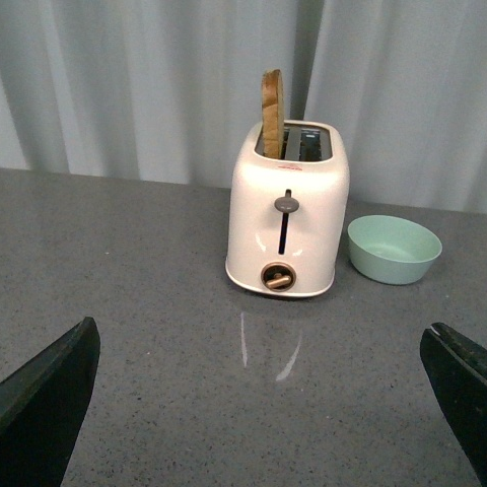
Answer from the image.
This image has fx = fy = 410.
[request] The toaster closer than 20 inches to the fingertips? Return a boolean.
[reply] true
